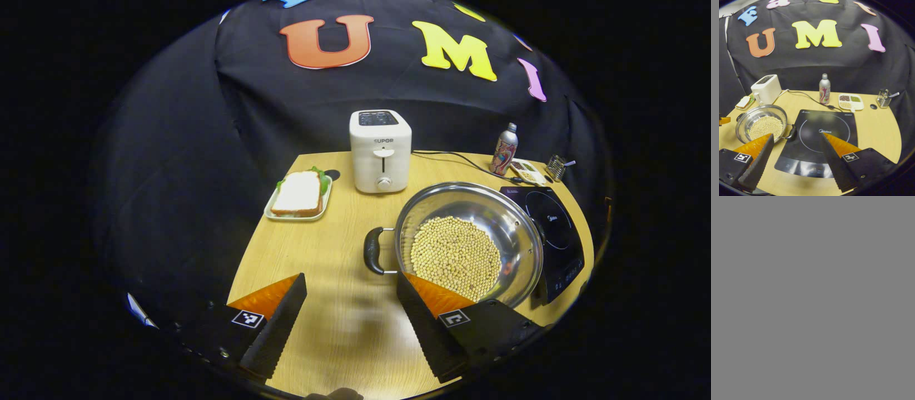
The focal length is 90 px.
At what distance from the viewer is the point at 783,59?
668mm

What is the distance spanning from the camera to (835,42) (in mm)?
552

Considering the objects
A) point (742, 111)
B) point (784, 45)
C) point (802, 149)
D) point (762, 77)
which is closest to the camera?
point (802, 149)

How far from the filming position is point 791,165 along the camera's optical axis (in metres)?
0.223

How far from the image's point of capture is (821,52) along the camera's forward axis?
0.620 meters

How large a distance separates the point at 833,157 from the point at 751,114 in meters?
0.472

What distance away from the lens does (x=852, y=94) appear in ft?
2.112

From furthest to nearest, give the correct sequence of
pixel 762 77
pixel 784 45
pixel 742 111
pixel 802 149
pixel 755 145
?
1. pixel 762 77
2. pixel 784 45
3. pixel 742 111
4. pixel 802 149
5. pixel 755 145

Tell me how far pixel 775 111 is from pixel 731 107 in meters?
0.708

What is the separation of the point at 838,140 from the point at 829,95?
1.439 feet

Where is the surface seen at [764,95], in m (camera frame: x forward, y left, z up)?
(0.501, 0.326, 0.021)

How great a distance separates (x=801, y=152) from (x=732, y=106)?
0.922 metres

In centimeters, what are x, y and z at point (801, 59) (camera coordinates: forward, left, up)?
(66.5, 10.6, 35.2)

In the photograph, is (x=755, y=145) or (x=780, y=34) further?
(x=780, y=34)

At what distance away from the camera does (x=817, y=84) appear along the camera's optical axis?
78.0 cm

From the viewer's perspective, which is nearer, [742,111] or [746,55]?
[742,111]

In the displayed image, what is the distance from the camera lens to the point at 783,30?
0.517 meters

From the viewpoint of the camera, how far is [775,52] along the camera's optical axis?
627 millimetres

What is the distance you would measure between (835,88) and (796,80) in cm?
34.6

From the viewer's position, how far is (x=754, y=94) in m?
0.475

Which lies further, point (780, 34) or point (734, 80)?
point (734, 80)

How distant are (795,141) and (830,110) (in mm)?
289

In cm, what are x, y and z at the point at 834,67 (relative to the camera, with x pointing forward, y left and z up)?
(67.7, -14.9, 26.2)
